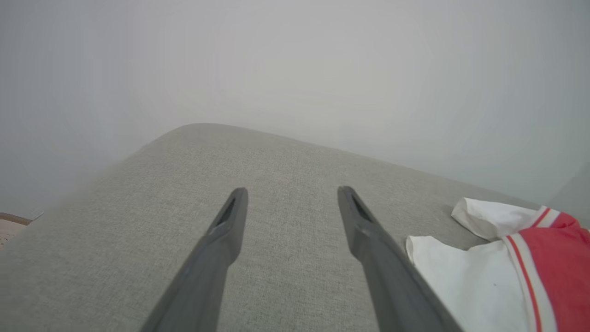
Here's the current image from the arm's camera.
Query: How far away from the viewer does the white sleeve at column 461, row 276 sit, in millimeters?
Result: 220 millimeters.
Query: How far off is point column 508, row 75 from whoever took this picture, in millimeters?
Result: 484 millimeters.
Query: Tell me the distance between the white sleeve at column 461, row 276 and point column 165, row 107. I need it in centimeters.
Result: approx 70.6 centimeters
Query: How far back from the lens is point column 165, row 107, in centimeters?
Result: The camera is 61.8 centimeters from point column 165, row 107.
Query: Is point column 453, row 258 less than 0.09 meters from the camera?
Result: No
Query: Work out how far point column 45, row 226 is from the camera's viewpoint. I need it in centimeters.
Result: Depth: 21.4 centimeters.
